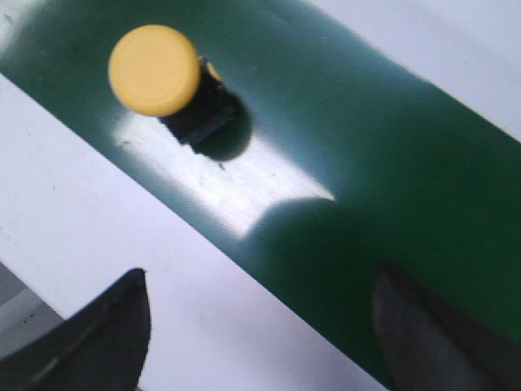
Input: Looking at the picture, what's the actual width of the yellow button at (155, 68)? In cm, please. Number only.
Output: 2.9
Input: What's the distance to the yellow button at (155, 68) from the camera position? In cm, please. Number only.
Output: 12.7
